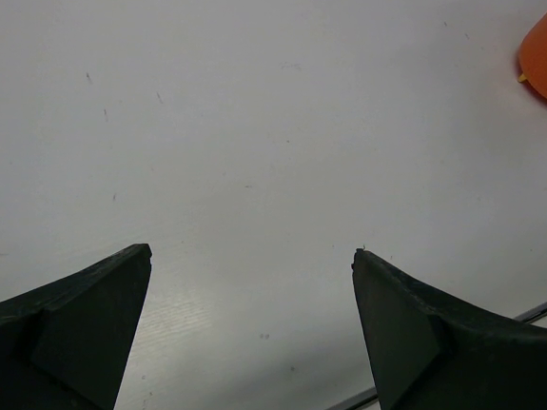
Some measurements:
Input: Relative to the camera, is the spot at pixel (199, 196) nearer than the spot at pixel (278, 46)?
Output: yes
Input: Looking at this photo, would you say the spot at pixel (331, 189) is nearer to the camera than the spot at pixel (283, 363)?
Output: no
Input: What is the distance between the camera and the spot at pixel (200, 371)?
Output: about 34.0 centimetres
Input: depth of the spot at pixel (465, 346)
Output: about 6.5 centimetres
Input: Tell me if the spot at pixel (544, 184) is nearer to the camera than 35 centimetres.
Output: no
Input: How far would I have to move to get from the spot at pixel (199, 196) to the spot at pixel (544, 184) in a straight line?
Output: about 43.4 centimetres
